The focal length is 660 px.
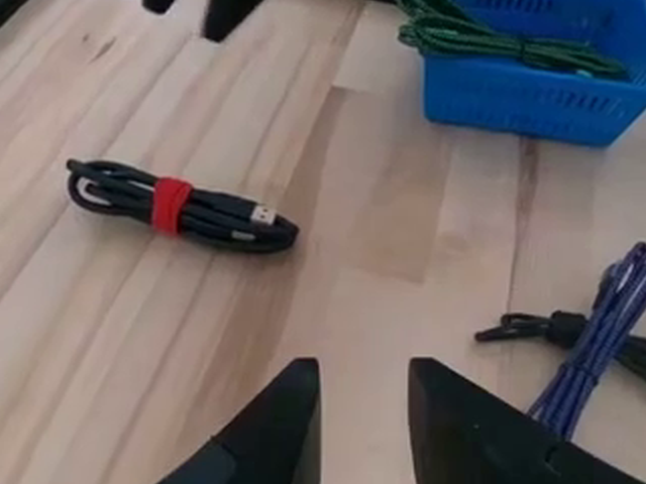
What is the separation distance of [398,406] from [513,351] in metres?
0.070

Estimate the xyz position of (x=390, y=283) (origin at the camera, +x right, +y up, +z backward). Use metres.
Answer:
(0.036, -0.023, -0.356)

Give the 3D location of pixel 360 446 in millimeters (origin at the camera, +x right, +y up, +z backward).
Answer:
(17, -94, -296)

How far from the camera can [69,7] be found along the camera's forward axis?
498mm

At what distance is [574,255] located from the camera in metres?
0.379

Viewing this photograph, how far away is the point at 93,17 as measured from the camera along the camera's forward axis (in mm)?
491

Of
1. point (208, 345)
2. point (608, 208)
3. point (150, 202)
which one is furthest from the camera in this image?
point (608, 208)

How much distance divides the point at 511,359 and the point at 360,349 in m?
0.077

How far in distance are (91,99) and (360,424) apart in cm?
28.0

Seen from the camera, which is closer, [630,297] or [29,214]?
[630,297]

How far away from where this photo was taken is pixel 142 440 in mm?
289

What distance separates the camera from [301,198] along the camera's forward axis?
15.38 inches

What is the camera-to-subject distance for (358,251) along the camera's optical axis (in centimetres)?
36.9

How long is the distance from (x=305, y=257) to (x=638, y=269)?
17.3cm

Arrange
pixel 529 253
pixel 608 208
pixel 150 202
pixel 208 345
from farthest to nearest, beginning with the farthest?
1. pixel 608 208
2. pixel 529 253
3. pixel 150 202
4. pixel 208 345

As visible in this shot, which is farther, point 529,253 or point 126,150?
point 126,150

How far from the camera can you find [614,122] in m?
0.415

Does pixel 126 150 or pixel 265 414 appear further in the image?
pixel 126 150

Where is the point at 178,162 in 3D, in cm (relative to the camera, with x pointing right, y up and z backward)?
(-8.9, 4.8, -40.2)

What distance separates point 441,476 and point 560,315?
273 mm

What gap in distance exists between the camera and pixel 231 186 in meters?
0.392

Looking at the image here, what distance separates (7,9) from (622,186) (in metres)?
0.449

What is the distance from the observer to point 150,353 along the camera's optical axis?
317 millimetres
